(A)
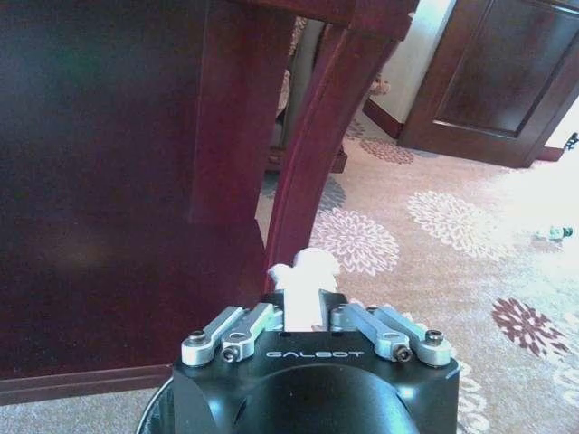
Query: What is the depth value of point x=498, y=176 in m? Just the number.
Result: 1.9
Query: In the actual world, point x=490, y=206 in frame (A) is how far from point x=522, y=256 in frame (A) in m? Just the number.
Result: 0.3
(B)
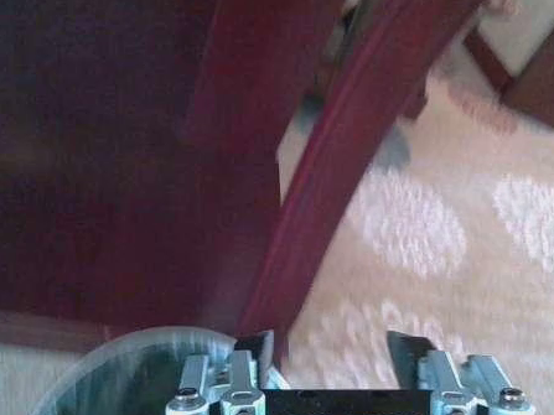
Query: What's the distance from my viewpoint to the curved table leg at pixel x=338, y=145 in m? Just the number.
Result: 0.5
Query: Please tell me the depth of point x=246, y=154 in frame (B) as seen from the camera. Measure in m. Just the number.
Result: 0.9
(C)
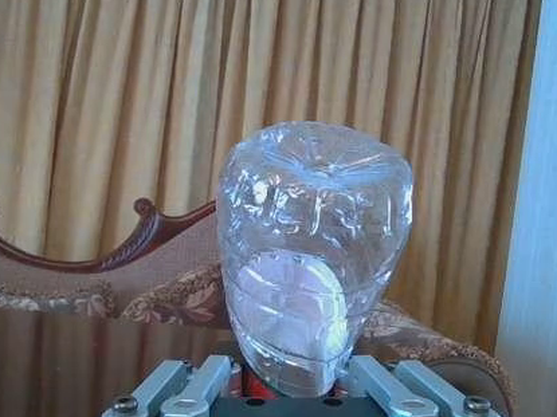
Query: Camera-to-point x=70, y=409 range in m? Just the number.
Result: 0.4
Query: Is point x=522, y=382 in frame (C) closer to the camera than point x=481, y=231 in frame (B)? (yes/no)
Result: No
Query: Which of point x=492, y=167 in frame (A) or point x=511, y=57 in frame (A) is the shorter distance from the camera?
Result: point x=511, y=57 in frame (A)
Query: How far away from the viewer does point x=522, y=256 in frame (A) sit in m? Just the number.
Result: 1.3
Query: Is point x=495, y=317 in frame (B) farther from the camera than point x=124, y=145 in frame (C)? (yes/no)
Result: No
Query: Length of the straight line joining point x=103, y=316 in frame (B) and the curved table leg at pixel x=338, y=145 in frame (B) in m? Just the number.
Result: 0.4
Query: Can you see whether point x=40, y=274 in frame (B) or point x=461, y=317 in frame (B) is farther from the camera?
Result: point x=461, y=317 in frame (B)
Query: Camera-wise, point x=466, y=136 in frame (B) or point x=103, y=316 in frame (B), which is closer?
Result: point x=103, y=316 in frame (B)
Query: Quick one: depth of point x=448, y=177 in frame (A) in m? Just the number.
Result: 1.8
